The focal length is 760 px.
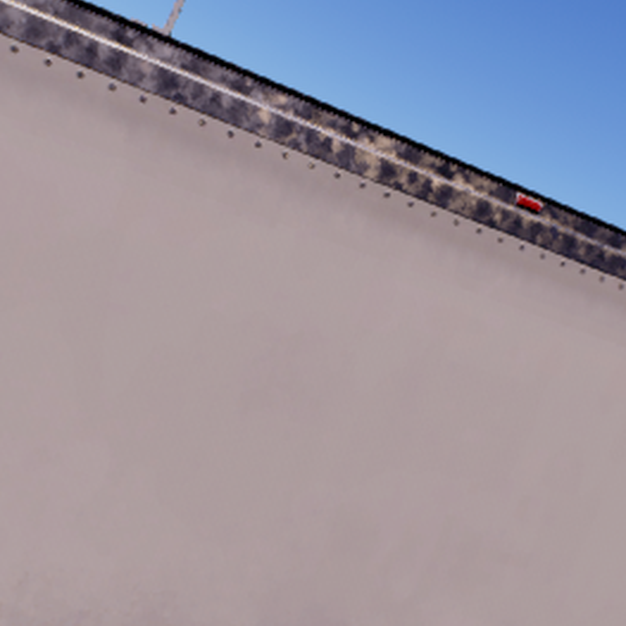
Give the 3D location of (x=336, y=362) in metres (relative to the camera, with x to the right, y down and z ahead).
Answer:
(0.11, 0.22, 3.37)

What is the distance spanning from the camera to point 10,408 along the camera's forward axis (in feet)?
9.92

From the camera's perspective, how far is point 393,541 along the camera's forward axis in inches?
142

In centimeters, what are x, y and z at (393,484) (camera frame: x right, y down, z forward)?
(38, 80, 356)

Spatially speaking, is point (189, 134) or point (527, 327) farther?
point (527, 327)

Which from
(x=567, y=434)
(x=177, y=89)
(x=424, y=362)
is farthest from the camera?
(x=567, y=434)

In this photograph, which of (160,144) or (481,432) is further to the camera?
(481,432)

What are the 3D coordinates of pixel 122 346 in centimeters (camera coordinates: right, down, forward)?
(-77, 13, 310)

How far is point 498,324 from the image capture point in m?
3.56

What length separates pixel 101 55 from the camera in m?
2.87

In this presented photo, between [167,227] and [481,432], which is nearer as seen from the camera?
[167,227]

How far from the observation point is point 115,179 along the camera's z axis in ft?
9.77

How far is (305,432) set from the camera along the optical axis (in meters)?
3.39

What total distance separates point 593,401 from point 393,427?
1.08m

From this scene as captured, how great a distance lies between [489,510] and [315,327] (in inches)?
51.7

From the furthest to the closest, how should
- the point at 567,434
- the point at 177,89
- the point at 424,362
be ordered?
the point at 567,434 > the point at 424,362 > the point at 177,89

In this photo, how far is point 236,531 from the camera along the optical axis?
3.38 m

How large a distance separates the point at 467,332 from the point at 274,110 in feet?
4.38

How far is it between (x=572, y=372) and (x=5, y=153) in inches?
107

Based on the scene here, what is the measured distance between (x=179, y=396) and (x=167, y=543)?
654mm

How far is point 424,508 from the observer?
363 centimetres

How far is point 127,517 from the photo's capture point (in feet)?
10.6

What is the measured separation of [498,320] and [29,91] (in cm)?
222
